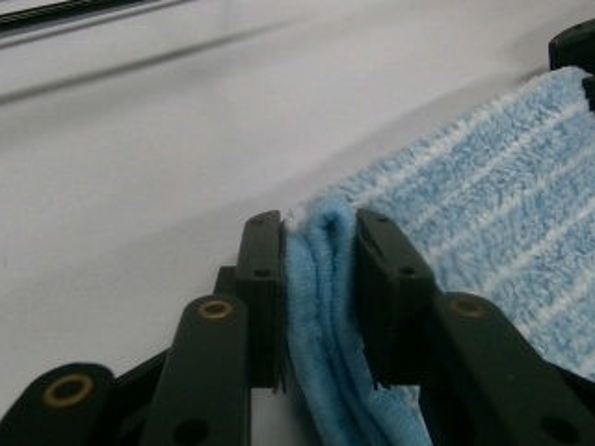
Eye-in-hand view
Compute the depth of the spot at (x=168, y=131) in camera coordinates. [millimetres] It's about 123 mm away.
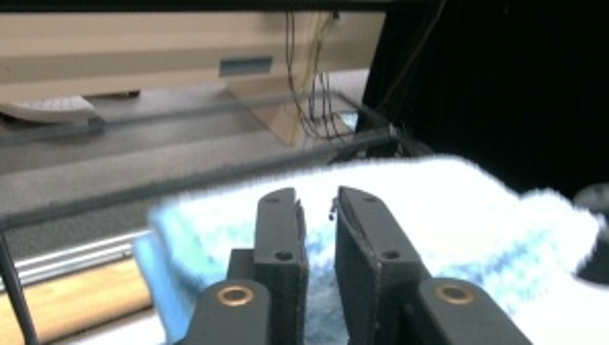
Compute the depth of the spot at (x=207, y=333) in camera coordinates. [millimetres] It's about 60 mm away.
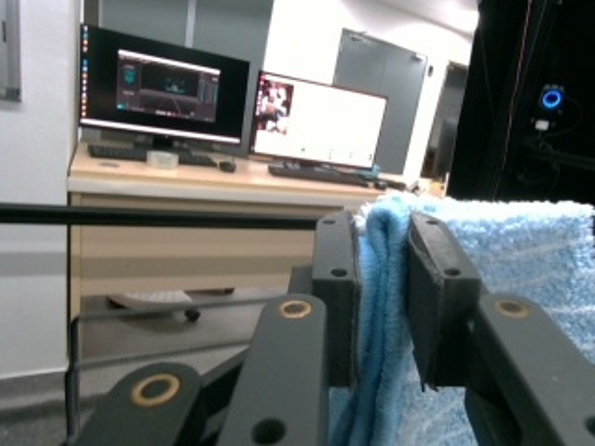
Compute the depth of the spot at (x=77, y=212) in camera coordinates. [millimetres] It's about 971 mm away.
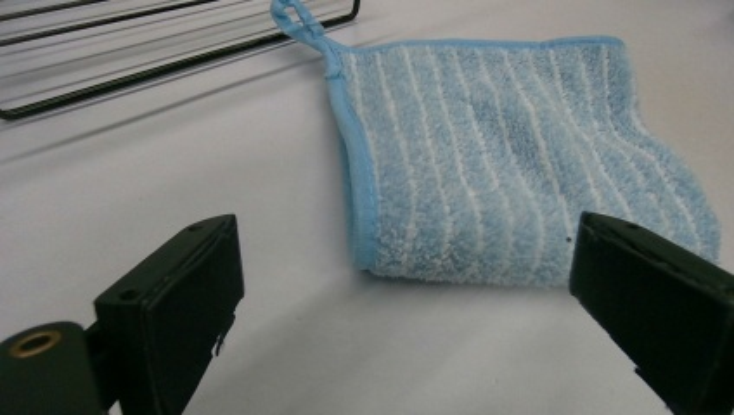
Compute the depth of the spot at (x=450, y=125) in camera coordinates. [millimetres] It's about 181 mm away.
